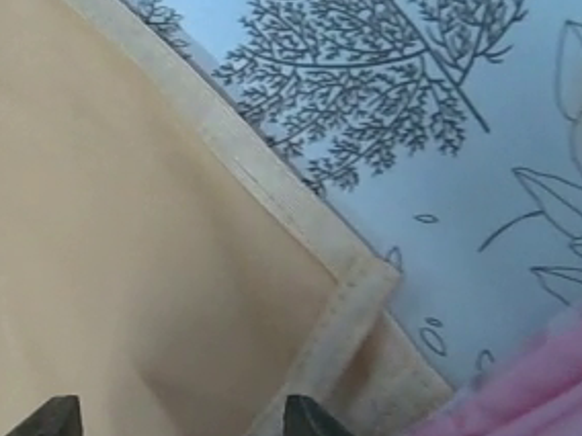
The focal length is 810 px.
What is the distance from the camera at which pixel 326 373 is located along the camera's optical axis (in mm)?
156

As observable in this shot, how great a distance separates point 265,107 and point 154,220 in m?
0.03

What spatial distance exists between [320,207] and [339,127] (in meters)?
0.01

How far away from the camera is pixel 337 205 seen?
0.509 ft

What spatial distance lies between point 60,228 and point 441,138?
0.08 metres

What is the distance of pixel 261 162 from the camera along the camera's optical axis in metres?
0.16

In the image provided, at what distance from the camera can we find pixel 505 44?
146 mm

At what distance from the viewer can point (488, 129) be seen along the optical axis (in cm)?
14.7

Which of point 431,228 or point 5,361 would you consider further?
point 5,361

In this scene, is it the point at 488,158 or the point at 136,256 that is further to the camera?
the point at 136,256

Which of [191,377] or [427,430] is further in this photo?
[191,377]

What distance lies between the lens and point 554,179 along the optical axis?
14.4 centimetres

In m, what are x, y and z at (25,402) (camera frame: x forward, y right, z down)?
(0.177, -0.061, 0.042)

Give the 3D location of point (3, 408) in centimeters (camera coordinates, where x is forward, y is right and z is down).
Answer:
(17.9, -6.7, 4.4)

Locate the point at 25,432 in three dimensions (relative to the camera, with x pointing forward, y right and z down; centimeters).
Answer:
(11.4, -3.9, 3.2)

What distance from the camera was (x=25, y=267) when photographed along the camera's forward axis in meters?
0.18

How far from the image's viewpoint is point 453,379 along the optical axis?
14.9 cm

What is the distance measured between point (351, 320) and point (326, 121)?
0.04 meters

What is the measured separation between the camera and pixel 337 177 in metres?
0.15

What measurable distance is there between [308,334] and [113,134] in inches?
2.29
